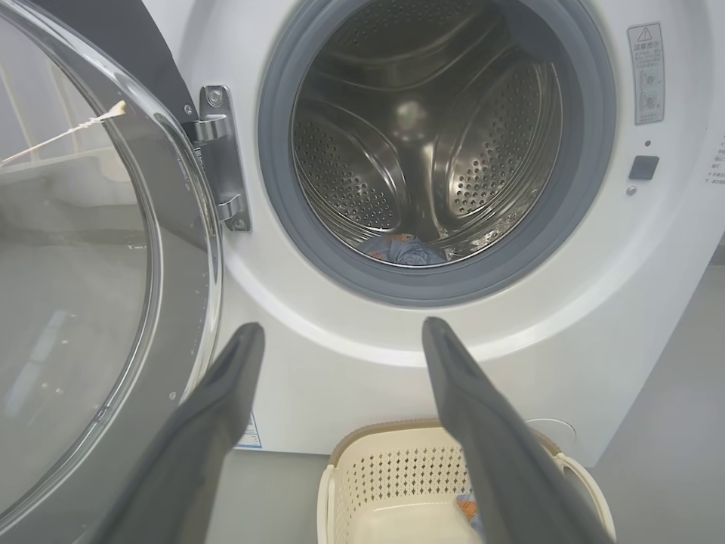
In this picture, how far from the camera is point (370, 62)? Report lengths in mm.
Roughly 632mm.
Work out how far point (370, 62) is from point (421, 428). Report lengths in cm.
Roughly 58.0cm in a straight line.
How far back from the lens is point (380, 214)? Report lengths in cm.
It's roughly 75.1cm from the lens.
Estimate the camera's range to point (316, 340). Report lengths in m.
The depth is 0.449m.
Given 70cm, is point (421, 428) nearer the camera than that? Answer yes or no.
yes
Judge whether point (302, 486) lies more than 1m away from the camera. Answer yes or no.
no
